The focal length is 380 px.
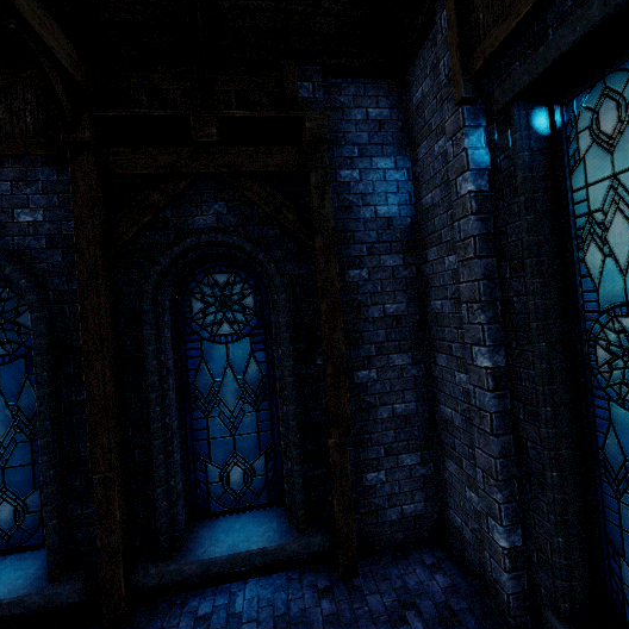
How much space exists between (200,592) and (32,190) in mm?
5725

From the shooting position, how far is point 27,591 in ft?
16.0

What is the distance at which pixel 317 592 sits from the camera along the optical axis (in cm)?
506

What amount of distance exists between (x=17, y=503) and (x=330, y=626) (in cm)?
440

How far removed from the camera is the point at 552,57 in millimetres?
2828

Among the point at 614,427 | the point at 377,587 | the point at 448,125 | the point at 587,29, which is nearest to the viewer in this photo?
the point at 587,29

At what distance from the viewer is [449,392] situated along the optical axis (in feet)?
16.9

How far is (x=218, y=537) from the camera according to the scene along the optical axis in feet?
17.7

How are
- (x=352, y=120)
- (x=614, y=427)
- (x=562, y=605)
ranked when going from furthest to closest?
(x=352, y=120)
(x=562, y=605)
(x=614, y=427)

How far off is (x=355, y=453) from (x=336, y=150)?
448 centimetres

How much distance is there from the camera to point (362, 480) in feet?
18.6

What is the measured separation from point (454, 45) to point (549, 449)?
167 inches

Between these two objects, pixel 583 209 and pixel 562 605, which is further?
pixel 562 605

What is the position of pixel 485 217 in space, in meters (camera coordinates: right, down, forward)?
(1.90, -1.08, 4.03)

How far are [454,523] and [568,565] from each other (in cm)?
210

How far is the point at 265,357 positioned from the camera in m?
5.89

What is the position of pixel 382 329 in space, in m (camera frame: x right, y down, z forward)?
(1.05, 0.21, 5.68)

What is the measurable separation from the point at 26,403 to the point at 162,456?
2090mm

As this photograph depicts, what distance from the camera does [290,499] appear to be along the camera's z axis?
5.48 m

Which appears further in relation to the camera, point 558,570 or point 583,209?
point 558,570

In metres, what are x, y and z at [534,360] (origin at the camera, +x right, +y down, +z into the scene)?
(2.09, 0.43, 3.48)

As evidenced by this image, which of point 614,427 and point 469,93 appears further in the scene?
point 469,93

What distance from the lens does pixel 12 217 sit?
5.12 metres
